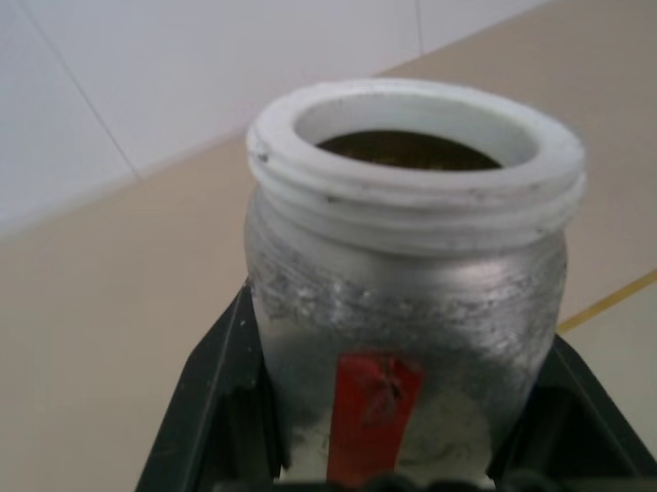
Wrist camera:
the spot at pixel column 253, row 392 range from camera (centimeters):
5.9
the spot at pixel column 273, row 325/the spot at pixel column 117, row 169 closer to camera:
spot at pixel column 273, row 325
camera depth of the spot at pixel column 49, row 45 (centimeters):
35.1
the spot at pixel column 488, row 423 camera range (centimeters):
6.0
the spot at pixel column 431, row 66 depth value (centimeters):
48.7
the spot at pixel column 438, row 445 depth value (centimeters):
6.0
